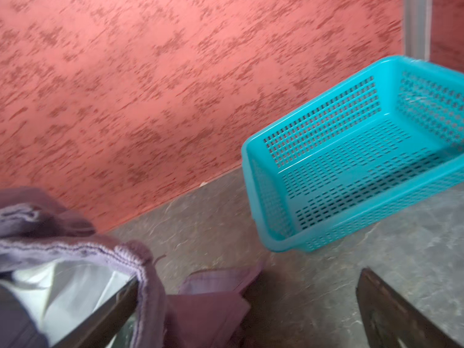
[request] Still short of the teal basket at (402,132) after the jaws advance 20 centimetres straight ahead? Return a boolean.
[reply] true
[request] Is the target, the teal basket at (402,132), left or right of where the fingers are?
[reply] Hmm, right.
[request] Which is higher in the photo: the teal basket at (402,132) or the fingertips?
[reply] The teal basket at (402,132) is higher in the photo.
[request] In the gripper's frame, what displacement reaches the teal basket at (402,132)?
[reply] It's 29.4 centimetres to the right, 3.9 centimetres down and 33.5 centimetres forward.
